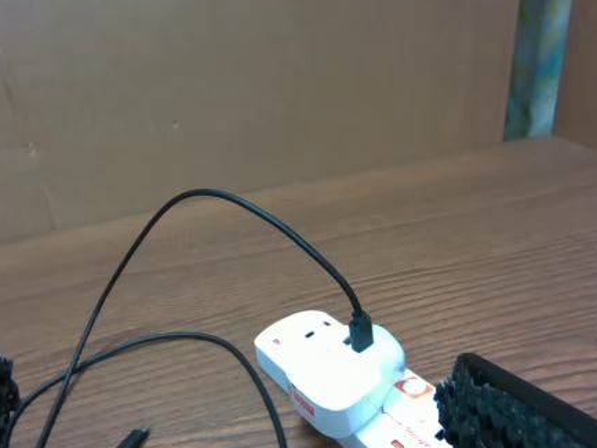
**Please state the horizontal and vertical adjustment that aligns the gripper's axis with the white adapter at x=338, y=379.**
In the plane perpendicular to the gripper's axis, the tool must move to align with the white adapter at x=338, y=379 by 5.7 centimetres right and 11.8 centimetres down.

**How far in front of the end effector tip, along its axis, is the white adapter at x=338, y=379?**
Depth-wise, along the approach, the white adapter at x=338, y=379 lies in front of the fingers by 11.7 centimetres.

